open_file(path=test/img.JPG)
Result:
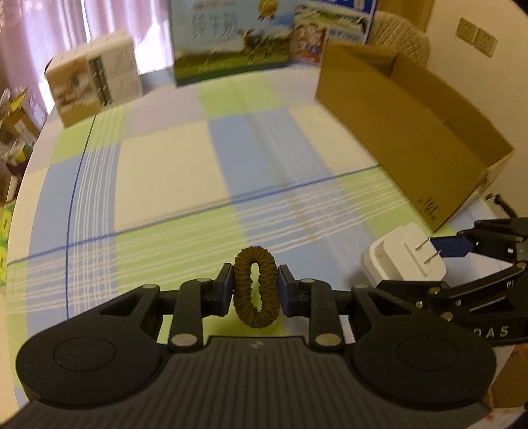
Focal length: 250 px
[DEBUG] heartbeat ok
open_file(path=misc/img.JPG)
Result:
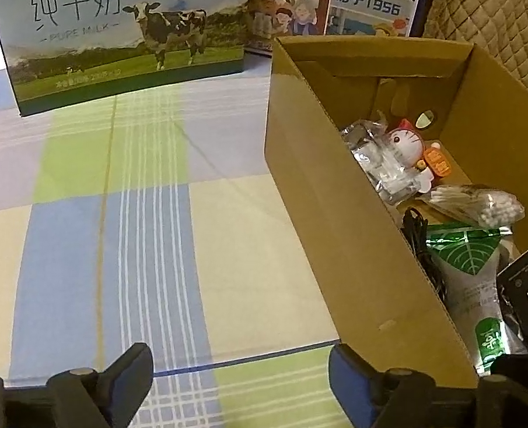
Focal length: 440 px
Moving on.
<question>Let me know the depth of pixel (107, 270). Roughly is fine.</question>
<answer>The camera is 322mm from pixel (107, 270).</answer>
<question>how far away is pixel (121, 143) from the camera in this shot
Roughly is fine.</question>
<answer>It's roughly 420mm from the lens.</answer>
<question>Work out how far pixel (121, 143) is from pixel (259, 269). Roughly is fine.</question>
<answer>The distance is about 199mm.</answer>
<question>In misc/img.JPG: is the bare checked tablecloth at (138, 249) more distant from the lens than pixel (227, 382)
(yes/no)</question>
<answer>Yes</answer>
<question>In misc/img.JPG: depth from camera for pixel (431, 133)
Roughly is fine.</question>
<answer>About 458mm from the camera.</answer>
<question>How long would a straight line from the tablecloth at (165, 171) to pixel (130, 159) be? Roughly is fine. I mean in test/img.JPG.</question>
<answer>About 68mm apart.</answer>
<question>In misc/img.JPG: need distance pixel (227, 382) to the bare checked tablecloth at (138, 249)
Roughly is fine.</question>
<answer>Straight line: 131mm.</answer>
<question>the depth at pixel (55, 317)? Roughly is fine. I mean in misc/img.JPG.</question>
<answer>About 289mm.</answer>
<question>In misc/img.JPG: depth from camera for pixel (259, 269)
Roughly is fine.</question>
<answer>337mm from the camera.</answer>
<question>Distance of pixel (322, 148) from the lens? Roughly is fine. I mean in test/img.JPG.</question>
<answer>Roughly 366mm.</answer>
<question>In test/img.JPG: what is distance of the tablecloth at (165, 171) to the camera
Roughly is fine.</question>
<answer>The tablecloth at (165, 171) sits about 315mm away.</answer>
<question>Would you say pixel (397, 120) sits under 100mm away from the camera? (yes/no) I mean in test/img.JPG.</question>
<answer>No</answer>
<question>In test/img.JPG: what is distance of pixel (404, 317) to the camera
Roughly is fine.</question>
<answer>64mm, roughly.</answer>
